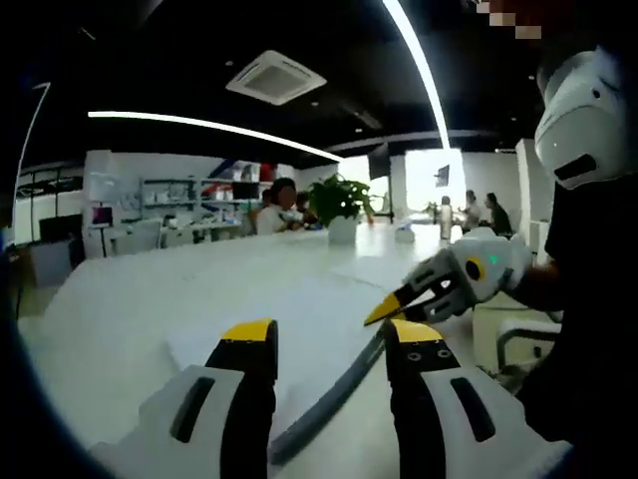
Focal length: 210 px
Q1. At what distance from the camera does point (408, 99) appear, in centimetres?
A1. Approximately 305.8 centimetres.

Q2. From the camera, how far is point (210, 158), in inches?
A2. Approximately 188.7 inches.

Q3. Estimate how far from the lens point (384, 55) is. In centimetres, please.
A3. Approximately 190.8 centimetres.

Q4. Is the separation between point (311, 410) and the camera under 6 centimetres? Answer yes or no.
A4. No.

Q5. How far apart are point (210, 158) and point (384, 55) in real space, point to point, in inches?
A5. Approximately 191.1 inches.

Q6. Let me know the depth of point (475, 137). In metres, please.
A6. Approximately 4.053 metres.

